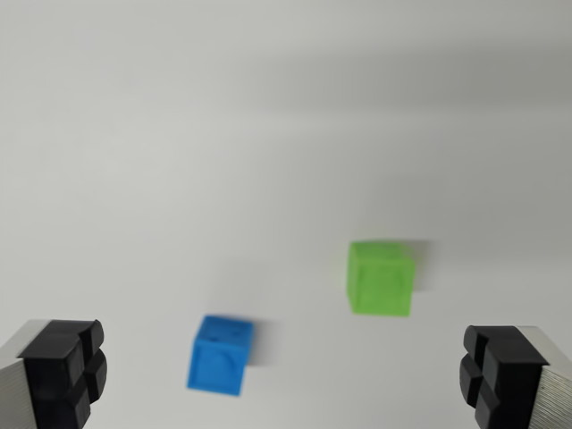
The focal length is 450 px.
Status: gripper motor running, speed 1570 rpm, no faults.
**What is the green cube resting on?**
The green cube is resting on a plain white surface.

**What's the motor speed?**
1570 rpm.

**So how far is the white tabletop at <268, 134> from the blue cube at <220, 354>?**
~222 millimeters

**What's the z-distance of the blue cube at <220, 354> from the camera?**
Looks like 450 millimeters.

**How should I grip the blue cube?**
Close the fingers gently on two opposite sides of it, then lift straight up.

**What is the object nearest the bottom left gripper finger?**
It is a blue cube.

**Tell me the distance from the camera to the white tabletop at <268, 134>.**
It's 438 millimeters away.

